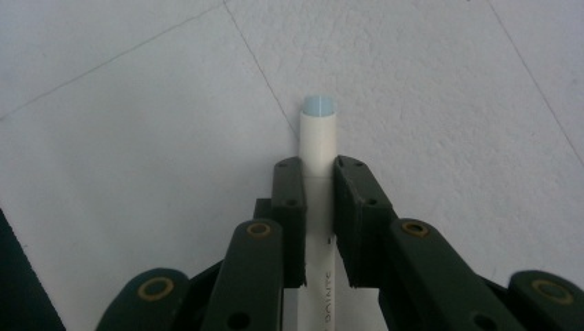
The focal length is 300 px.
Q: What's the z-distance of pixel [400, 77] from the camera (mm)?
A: It's 116 millimeters away.
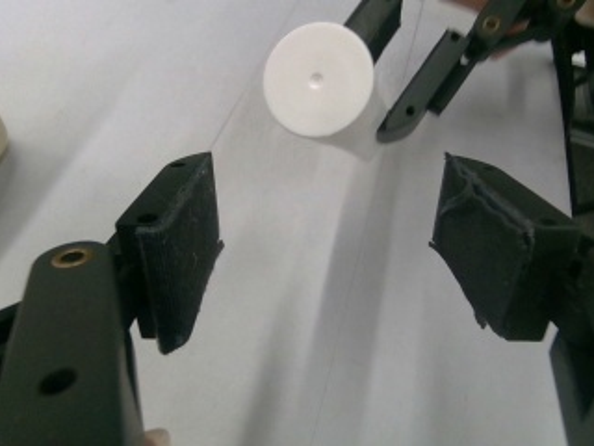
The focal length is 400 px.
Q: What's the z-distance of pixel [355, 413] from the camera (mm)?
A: It's 156 millimeters away.
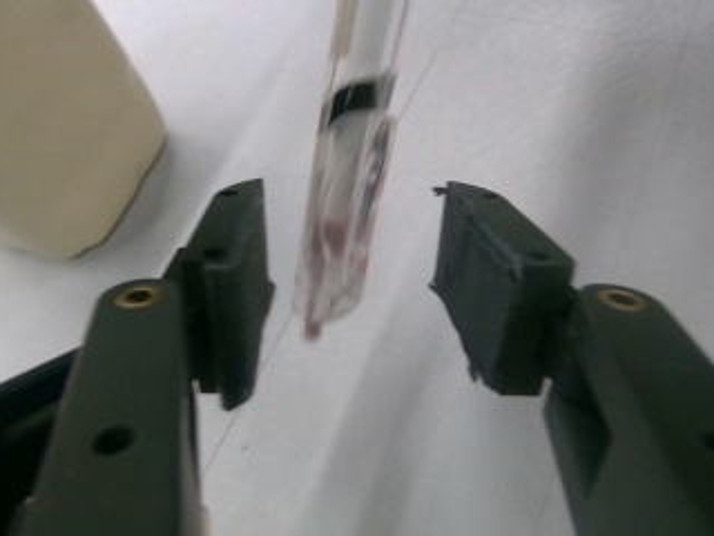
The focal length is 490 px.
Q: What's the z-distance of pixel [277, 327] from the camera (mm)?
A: It's 169 millimeters away.
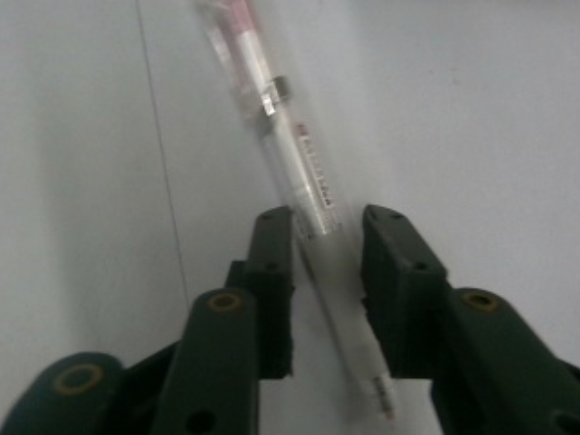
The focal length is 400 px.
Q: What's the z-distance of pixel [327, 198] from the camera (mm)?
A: It's 111 millimeters away.
